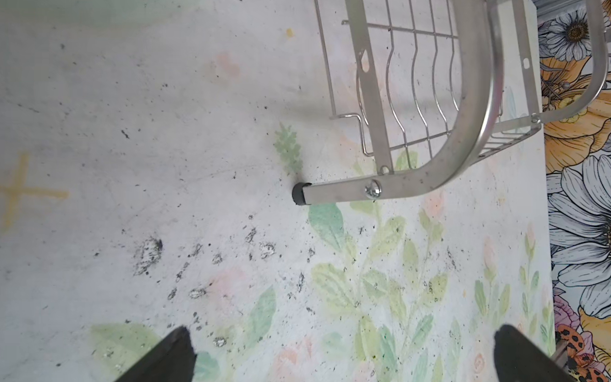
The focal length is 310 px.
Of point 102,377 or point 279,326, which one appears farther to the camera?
point 279,326

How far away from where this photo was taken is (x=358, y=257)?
268 millimetres

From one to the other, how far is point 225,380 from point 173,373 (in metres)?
0.127

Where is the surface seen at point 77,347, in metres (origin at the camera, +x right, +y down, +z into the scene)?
(-0.103, 0.067, 0.163)

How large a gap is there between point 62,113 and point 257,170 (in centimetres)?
10.0

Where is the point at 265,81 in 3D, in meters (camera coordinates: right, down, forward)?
(-0.027, -0.073, 0.220)

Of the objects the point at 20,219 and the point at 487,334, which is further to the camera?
the point at 487,334

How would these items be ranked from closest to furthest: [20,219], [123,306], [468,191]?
[20,219]
[123,306]
[468,191]

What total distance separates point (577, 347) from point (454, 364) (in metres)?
0.515

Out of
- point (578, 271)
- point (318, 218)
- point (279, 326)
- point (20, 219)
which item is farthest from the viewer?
point (578, 271)

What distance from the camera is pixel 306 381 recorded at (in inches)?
9.22

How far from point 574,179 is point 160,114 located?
32.28 inches

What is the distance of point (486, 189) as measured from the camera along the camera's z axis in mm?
423

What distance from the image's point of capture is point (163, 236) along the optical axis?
18.3 cm

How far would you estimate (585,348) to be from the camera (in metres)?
0.608

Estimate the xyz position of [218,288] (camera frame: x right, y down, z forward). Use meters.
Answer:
(-0.050, 0.054, 0.200)

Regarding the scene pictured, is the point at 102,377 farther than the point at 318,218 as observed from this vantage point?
No

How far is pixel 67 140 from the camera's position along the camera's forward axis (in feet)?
0.528

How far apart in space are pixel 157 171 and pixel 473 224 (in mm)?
381

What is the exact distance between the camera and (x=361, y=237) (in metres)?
0.271

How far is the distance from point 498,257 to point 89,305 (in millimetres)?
479

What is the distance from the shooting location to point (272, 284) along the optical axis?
0.221 m

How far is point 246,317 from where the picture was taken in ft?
0.688
